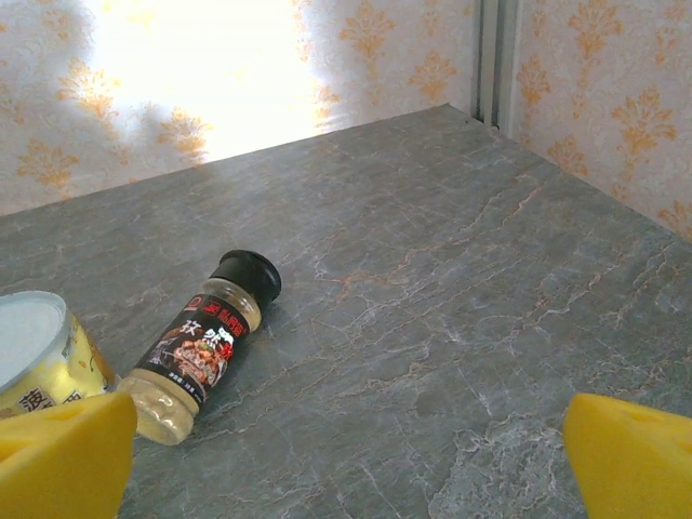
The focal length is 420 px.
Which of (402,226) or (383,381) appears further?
(402,226)

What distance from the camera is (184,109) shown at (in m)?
0.44

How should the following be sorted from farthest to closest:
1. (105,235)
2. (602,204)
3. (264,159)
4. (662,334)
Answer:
(264,159) > (105,235) > (602,204) > (662,334)

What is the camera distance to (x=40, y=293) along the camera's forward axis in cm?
20.6

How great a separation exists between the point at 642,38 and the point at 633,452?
0.35 m

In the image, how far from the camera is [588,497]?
0.09 m

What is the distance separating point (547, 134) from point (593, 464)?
0.43 m

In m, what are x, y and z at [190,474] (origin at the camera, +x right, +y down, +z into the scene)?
(-0.071, 0.098, 0.187)

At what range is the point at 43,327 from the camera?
0.18m

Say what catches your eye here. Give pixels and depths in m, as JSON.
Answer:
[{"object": "spice bottle", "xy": [199, 346], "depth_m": 0.203}, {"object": "tin can", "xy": [37, 350], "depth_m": 0.173}]

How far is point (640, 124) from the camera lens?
1.095 feet

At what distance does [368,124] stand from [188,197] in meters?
0.22

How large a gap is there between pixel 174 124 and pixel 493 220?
13.38 inches

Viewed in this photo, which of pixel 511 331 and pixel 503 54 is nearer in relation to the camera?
pixel 511 331

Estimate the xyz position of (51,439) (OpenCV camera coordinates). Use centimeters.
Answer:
(-5.0, 3.1, 7.0)

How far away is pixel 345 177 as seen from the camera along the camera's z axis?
15.63 inches

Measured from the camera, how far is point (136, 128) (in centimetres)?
43.6

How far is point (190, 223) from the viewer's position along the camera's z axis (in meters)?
0.37
